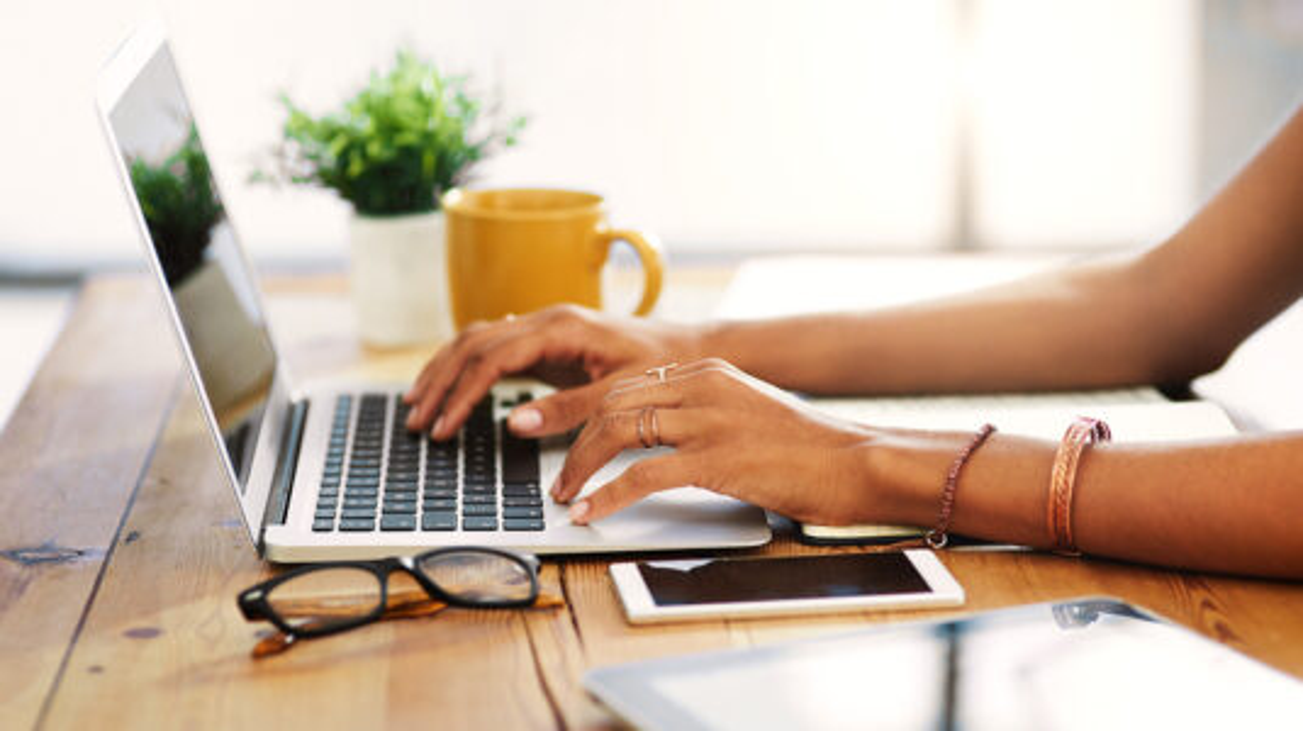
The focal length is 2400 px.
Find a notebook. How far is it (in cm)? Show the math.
Location: (342, 430)
Opposite edges: (98, 98), (741, 547)
Apparent span = √((741 - 98)² + (547 - 98)²) = 784 px
Physical span ≈ 34.8 cm
Distance from the camera = focal length × physical span / apparent span = 2400 × 34.8 / 784 = 106.5 cm
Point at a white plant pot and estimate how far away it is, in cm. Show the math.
Location: (400, 278)
Opposite edges: (393, 218), (410, 344)
Apparent span = √((410 - 393)² + (344 - 218)²) = 127 px
Physical span ≈ 7.2 cm
Distance from the camera = focal length × physical span / apparent span = 2400 × 7.2 / 127 = 136.1 cm
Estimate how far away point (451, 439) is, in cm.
114.0
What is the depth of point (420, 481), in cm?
107.4
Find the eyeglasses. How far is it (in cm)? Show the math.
Location: (376, 600)
Opposite edges: (242, 610), (537, 571)
Apparent span = √((537 - 242)² + (610 - 571)²) = 298 px
Physical span ≈ 11.7 cm
Distance from the camera = focal length × physical span / apparent span = 2400 × 11.7 / 298 = 94.2 cm
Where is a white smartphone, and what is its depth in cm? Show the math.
Location: (783, 586)
Opposite edges: (619, 590), (955, 581)
Apparent span = √((955 - 619)² + (590 - 581)²) = 336 px
Physical span ≈ 13.5 cm
Distance from the camera = focal length × physical span / apparent span = 2400 × 13.5 / 336 = 96.4 cm
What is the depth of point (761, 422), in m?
1.037
